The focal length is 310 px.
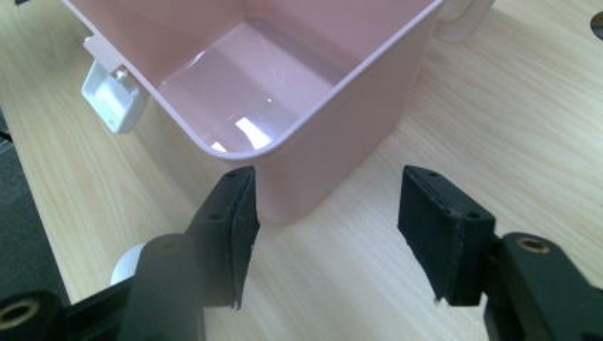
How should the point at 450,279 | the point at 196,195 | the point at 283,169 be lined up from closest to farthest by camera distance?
the point at 450,279
the point at 283,169
the point at 196,195

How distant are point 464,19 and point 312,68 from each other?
0.156m

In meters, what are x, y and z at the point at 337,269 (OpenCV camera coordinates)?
(0.027, 0.072, 0.225)

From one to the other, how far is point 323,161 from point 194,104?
173 millimetres

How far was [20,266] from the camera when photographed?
0.330 m

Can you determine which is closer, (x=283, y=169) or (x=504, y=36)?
(x=283, y=169)

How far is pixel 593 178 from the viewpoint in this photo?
230 millimetres

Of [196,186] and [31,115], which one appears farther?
[31,115]

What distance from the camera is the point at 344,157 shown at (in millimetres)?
209

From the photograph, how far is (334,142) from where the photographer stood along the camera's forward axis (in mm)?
176

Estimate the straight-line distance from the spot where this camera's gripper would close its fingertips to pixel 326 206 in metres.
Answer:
0.135

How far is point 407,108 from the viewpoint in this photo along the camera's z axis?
273mm

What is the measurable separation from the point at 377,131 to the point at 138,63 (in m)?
0.224

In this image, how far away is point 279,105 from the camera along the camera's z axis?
286mm

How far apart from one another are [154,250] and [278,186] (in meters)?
0.103

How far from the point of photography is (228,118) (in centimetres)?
28.6

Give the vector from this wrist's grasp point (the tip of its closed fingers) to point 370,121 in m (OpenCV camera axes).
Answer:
(0.036, -0.038, 0.085)

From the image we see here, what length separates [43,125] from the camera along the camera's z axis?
0.314 m

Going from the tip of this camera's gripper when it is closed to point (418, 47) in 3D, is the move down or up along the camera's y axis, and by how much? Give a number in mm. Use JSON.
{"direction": "up", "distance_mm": 77}

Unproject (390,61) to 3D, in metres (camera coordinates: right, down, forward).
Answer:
(0.046, -0.055, 0.157)

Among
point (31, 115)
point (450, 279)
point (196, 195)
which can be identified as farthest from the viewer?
point (31, 115)

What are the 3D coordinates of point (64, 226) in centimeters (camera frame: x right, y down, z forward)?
(-20.3, 4.9, 26.3)

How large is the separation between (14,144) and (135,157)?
0.137 m

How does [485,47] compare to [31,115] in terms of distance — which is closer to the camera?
[485,47]

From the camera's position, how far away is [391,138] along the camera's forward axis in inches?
10.37

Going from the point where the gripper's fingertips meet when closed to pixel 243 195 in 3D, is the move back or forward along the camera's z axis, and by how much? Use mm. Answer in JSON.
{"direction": "back", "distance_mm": 28}

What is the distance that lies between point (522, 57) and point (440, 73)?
0.075 metres
